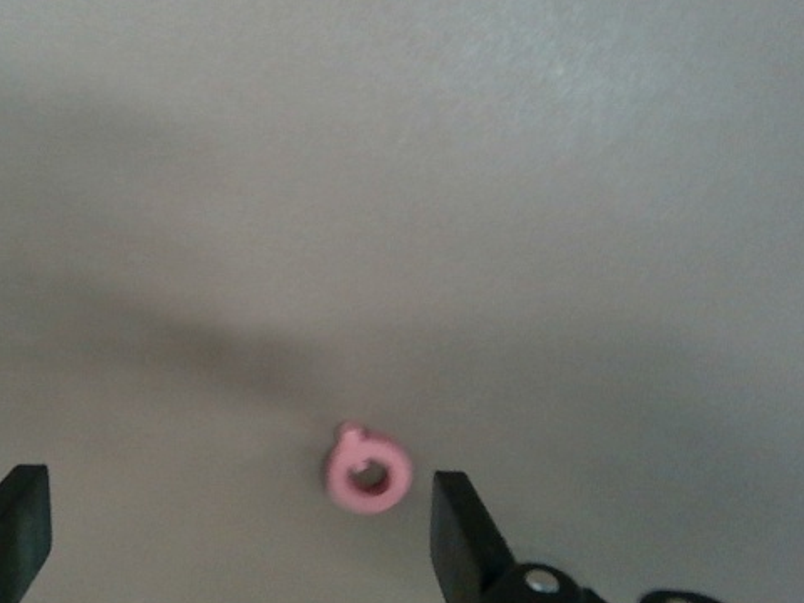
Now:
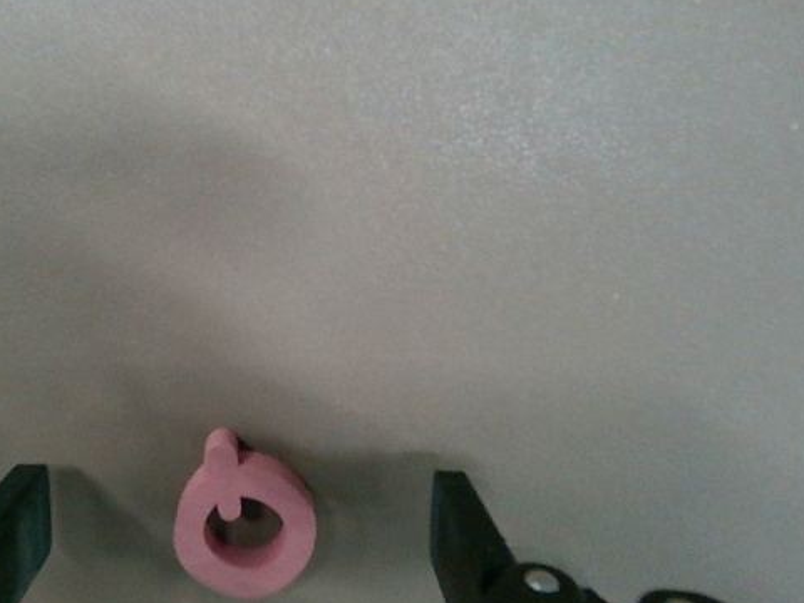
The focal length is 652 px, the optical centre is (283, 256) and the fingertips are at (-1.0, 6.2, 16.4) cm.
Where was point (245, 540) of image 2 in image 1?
[368, 482]
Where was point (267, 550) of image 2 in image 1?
[377, 487]
